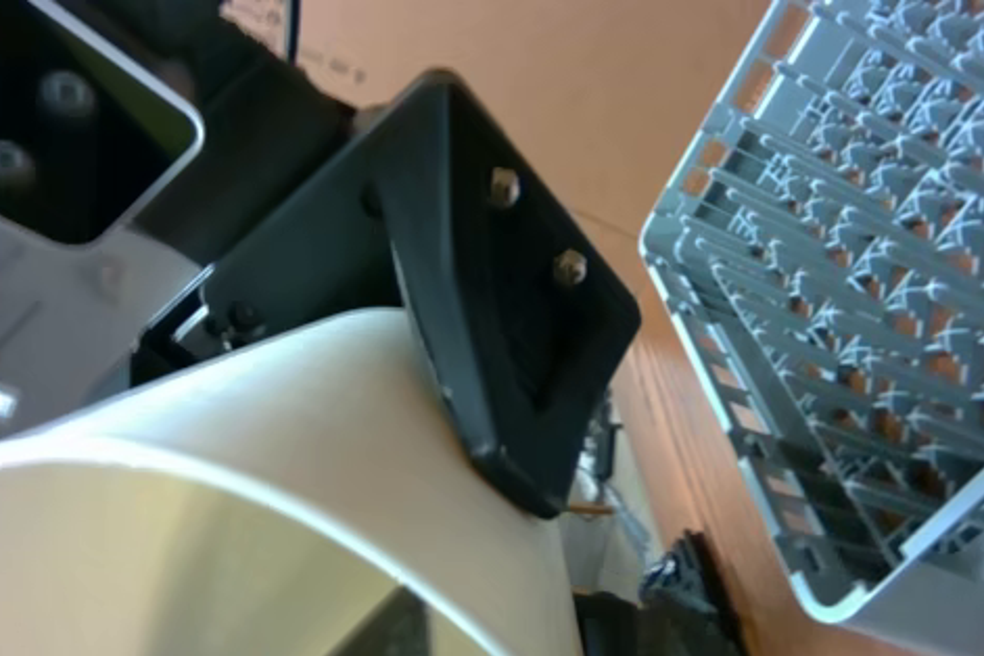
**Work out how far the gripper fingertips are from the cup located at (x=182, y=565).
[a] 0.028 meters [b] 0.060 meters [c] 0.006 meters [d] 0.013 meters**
b

